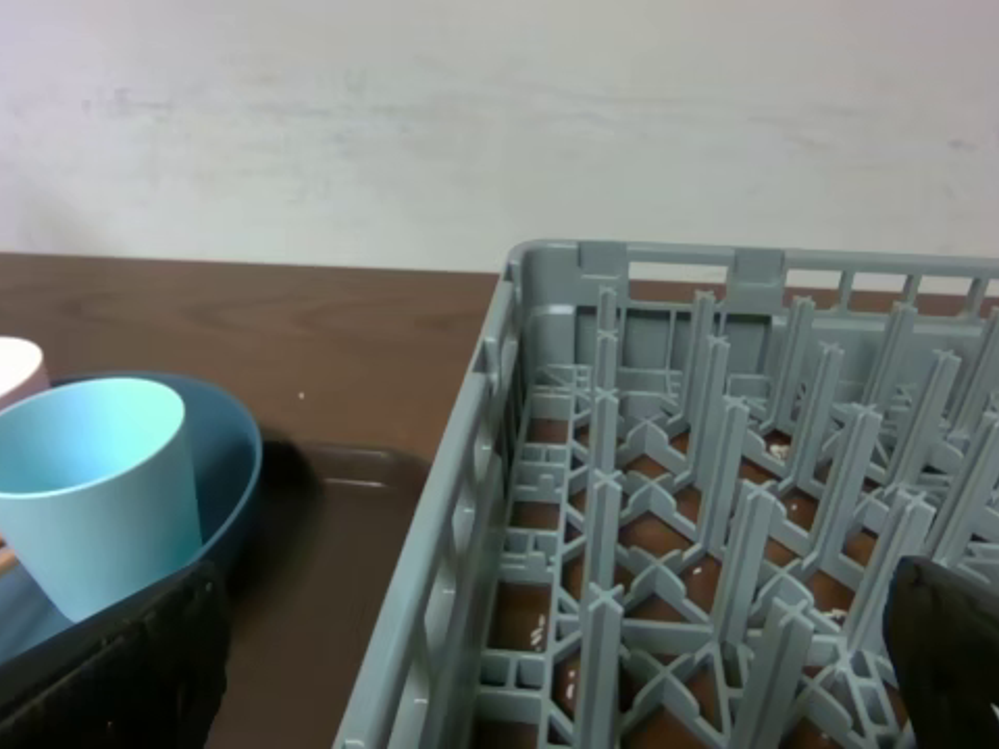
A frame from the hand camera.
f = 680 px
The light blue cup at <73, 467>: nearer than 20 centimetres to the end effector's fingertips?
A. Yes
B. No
B. No
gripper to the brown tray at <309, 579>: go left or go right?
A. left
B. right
A. left
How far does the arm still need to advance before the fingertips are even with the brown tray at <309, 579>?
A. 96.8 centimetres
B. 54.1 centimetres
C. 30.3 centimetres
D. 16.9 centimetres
D. 16.9 centimetres
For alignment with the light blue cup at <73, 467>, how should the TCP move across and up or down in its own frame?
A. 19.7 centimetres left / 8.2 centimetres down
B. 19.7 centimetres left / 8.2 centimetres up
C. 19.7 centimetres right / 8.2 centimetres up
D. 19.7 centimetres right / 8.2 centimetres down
A. 19.7 centimetres left / 8.2 centimetres down
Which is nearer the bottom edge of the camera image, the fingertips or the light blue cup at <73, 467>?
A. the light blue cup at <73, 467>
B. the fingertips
B. the fingertips
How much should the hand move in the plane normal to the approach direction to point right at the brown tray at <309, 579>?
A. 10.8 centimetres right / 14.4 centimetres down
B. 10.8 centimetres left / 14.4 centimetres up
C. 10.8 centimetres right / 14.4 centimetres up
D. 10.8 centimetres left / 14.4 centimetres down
D. 10.8 centimetres left / 14.4 centimetres down
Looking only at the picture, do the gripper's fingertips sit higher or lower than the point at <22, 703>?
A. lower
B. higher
B. higher
